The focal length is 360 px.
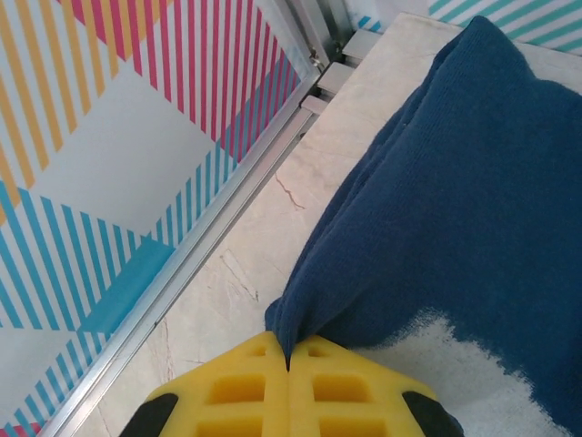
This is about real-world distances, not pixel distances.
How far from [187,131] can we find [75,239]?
0.101 m

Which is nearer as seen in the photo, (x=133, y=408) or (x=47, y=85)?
(x=47, y=85)

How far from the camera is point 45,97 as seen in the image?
17.6 cm

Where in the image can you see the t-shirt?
(455,173)

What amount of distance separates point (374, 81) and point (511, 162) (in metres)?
0.110

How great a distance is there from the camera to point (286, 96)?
0.292m

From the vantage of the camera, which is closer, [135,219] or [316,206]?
[316,206]

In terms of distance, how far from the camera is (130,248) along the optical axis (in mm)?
260

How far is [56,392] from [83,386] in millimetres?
39

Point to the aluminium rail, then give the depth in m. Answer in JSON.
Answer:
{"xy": [209, 236], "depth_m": 0.255}

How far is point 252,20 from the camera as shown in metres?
0.237

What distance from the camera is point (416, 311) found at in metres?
0.118

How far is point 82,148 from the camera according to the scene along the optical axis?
0.658 feet

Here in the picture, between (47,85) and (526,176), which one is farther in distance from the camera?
(47,85)

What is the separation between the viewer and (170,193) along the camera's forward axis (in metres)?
0.261

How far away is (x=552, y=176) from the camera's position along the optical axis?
122mm

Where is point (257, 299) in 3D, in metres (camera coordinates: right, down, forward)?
(-0.015, 0.043, 0.194)

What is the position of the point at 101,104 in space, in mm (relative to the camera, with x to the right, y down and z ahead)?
(-102, -64, 196)

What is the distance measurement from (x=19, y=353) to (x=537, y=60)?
351mm
